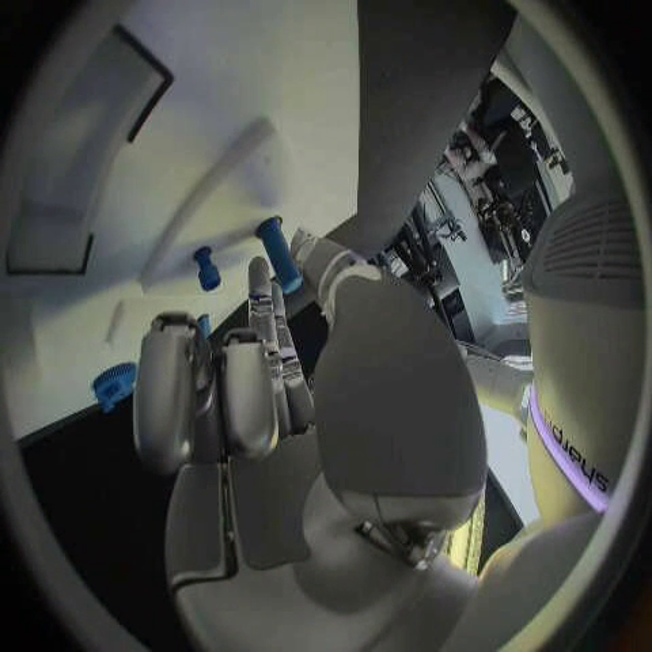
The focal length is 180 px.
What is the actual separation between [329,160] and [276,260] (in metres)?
0.07

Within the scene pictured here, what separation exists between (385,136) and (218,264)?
149 millimetres

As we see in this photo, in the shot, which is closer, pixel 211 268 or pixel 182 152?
pixel 182 152

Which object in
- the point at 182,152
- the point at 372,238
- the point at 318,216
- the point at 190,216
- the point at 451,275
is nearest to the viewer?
the point at 182,152

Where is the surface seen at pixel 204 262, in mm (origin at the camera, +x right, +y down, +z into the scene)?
(-71, -30, 96)

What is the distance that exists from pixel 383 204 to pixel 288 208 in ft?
0.57

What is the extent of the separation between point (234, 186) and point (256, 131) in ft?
0.08

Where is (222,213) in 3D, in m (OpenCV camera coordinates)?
(-0.054, -0.049, 0.085)

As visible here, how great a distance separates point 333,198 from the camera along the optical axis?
5.96 inches

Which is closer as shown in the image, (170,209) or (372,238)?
(170,209)

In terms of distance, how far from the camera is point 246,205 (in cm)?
9.4

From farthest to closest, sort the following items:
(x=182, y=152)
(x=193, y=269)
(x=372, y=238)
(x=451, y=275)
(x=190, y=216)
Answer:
(x=451, y=275)
(x=372, y=238)
(x=193, y=269)
(x=190, y=216)
(x=182, y=152)

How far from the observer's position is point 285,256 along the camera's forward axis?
116mm

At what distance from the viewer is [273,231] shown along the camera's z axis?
11.6cm

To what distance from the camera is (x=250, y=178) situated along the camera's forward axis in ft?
0.26

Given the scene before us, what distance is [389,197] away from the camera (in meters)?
0.22

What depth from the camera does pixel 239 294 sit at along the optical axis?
0.678 feet

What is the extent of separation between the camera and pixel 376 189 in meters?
0.18

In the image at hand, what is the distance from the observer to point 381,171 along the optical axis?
151mm

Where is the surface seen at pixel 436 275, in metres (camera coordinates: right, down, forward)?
(0.386, -0.134, 0.530)

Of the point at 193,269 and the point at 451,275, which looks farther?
the point at 451,275

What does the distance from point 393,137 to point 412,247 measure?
467 mm

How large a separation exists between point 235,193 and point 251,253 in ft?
0.21
